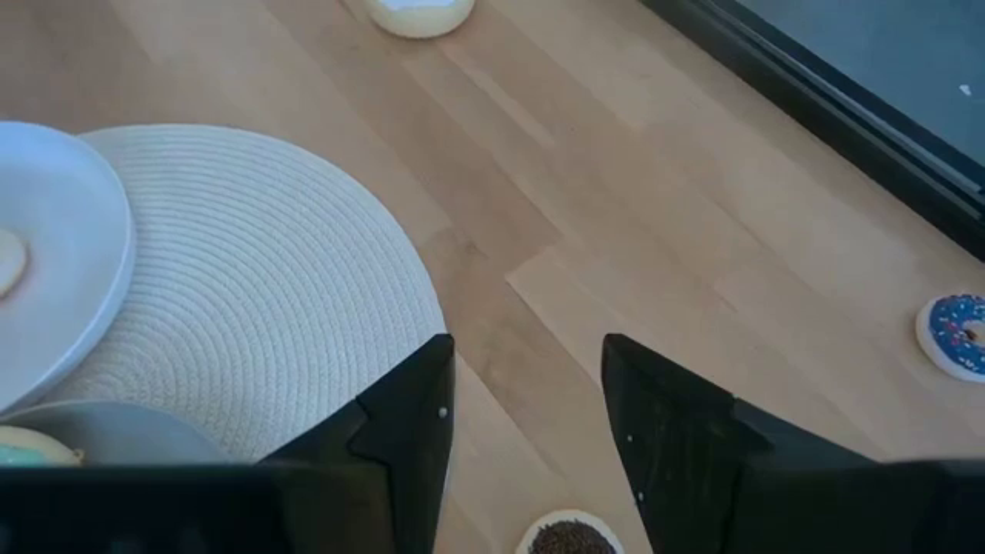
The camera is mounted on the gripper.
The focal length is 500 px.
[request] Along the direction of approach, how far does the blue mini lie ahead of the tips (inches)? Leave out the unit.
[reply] 5.9
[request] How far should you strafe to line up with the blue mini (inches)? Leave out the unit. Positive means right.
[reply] 9.8
